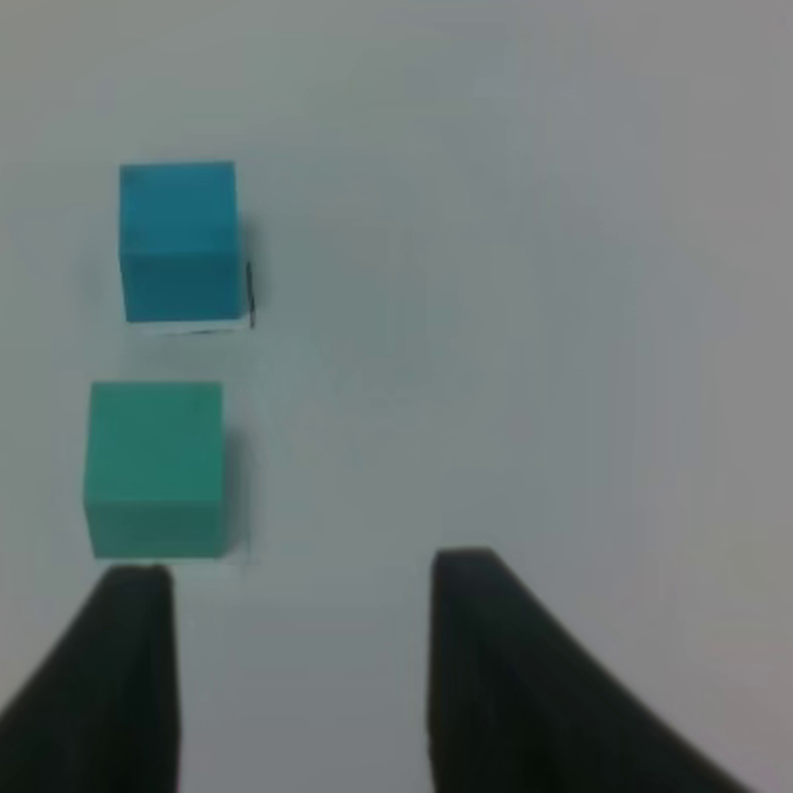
How about the sky-blue cube seen at <179, 238>, does it exceed 100 mm across? No
How far is the teal-green cube seen at <155, 468> located from the sky-blue cube seen at <179, 238>? Use mm. Reply in plain English. The Euclidean distance from the teal-green cube seen at <155, 468> to the sky-blue cube seen at <179, 238> measures 86 mm.
